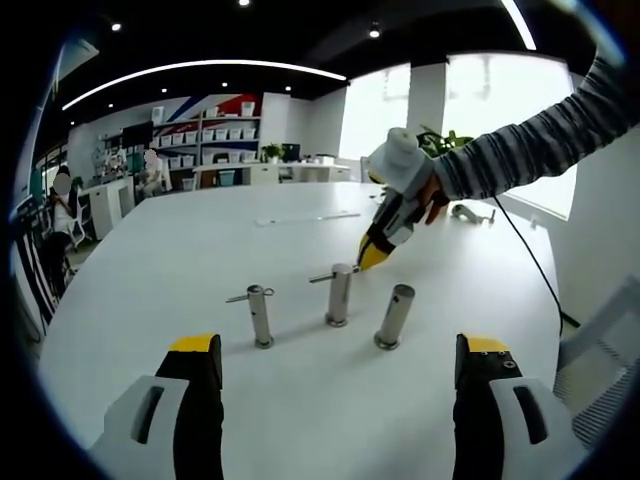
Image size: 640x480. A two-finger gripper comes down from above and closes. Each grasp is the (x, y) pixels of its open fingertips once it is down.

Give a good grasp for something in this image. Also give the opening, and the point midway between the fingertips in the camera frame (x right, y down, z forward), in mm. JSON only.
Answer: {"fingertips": [[239, 320], [279, 316]], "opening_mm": 35, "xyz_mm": [-62, 62, 164]}

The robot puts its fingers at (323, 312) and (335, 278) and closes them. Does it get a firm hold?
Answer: Yes

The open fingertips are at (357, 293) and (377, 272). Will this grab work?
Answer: No

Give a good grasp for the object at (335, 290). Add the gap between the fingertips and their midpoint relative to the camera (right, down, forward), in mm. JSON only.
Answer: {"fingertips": [[305, 291], [355, 289]], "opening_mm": 51, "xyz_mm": [-2, 45, 208]}

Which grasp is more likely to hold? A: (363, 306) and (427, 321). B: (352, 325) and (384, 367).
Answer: A

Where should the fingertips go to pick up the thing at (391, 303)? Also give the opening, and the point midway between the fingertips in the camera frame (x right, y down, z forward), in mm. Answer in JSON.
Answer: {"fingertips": [[377, 320], [411, 312]], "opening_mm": 38, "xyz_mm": [56, 64, 178]}

